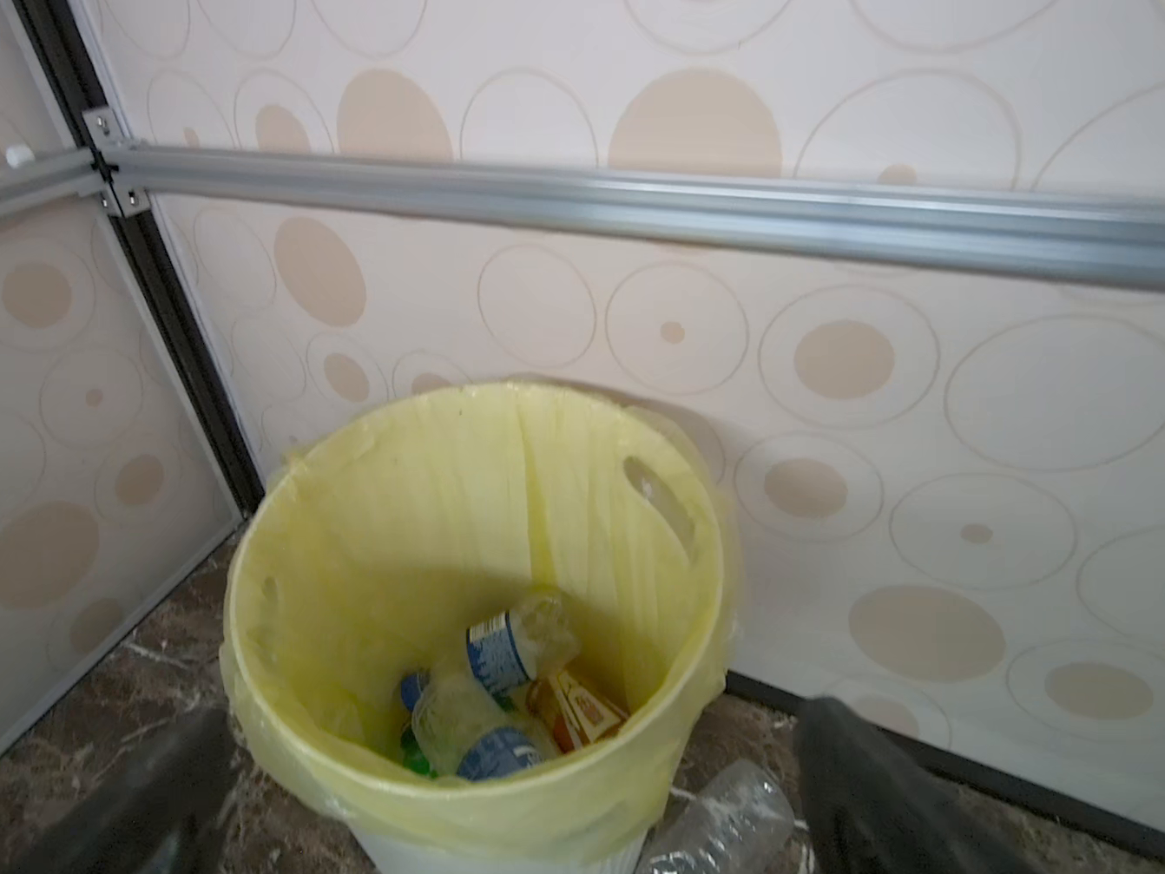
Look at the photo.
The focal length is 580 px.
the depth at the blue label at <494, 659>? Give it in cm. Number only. 47.7
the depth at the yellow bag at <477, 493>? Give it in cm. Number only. 47.1
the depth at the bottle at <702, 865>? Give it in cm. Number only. 40.6
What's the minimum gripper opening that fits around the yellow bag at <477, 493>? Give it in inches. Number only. 9.8
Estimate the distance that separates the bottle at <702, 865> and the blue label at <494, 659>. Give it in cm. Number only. 19.5
